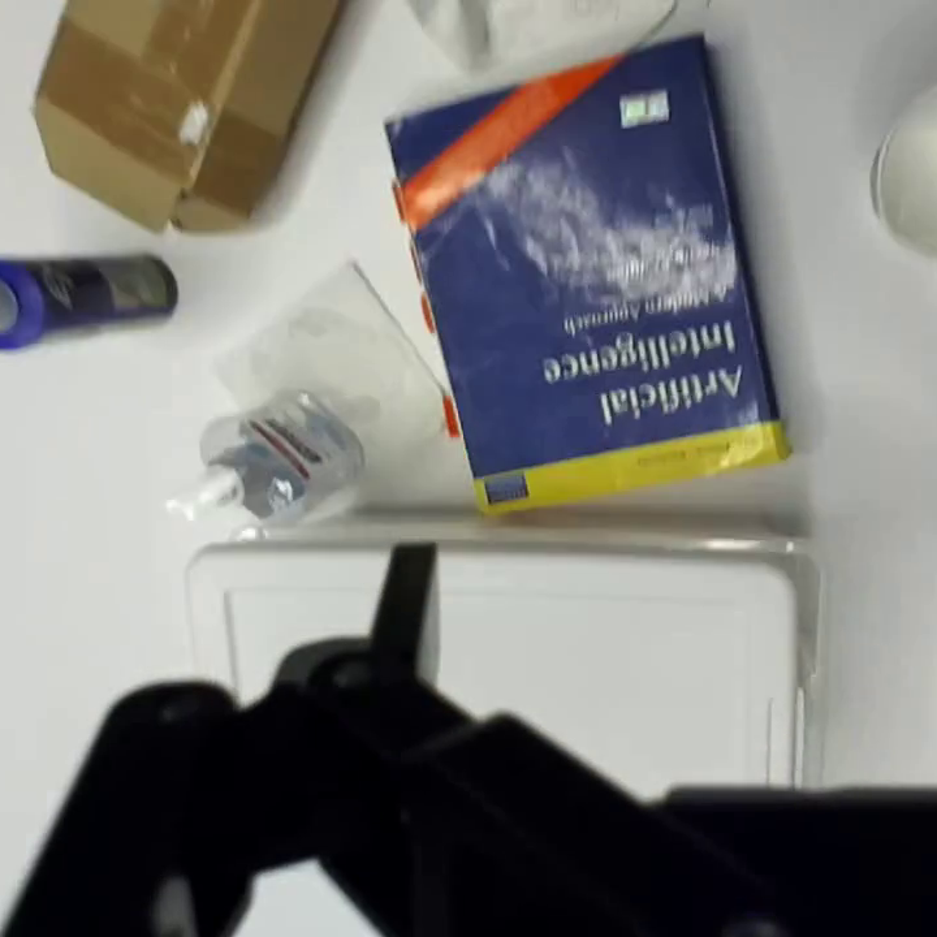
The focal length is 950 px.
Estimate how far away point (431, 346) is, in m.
0.597
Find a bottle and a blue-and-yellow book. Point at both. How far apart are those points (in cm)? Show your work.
Bottle: pixel (21, 301), depth ≈ 49.8 cm
Blue-and-yellow book: pixel (560, 173), depth ≈ 52.9 cm
Difference in the image plane ≈ 29.3 cm
Depth difference = 52.9 − 49.8 = 3.1 cm
Straight-line distance = √(difference in the image plane² + depth difference²) = √(29.3² + 3.1²) = 29.5 cm
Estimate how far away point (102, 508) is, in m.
0.668
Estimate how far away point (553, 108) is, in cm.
52.5
